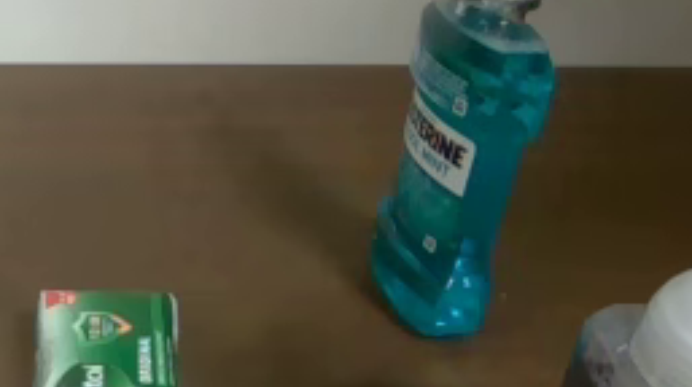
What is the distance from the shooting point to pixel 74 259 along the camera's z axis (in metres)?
0.404

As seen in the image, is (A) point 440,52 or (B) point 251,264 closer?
(A) point 440,52

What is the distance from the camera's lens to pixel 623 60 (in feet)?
2.435

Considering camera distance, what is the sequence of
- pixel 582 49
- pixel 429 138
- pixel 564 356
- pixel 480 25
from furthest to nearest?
pixel 582 49 → pixel 564 356 → pixel 429 138 → pixel 480 25

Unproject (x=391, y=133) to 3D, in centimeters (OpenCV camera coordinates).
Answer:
(2.6, -3.9, 57.7)

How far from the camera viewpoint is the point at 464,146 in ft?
1.206

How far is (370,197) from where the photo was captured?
50.3 cm

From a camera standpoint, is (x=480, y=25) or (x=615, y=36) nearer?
(x=480, y=25)

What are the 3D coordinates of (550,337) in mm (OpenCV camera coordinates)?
(87, 63, 422)

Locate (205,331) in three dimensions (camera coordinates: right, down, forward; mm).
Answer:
(-61, 60, 378)

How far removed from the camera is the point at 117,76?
23.28 inches

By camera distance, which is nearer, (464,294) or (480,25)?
(480,25)

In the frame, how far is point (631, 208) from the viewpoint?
0.541 meters

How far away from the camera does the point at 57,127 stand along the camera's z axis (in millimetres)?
515

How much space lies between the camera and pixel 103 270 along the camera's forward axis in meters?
0.402

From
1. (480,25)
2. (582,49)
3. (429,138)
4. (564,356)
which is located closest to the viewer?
(480,25)

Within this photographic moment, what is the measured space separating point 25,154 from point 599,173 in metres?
0.342

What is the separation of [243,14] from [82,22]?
0.379 feet

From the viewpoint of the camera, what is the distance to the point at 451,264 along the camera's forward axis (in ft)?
1.288

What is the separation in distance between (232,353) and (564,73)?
43.0 cm

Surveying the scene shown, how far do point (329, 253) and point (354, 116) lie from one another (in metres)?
0.167

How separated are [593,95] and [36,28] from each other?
0.403m

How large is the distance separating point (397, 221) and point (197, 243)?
0.099 m
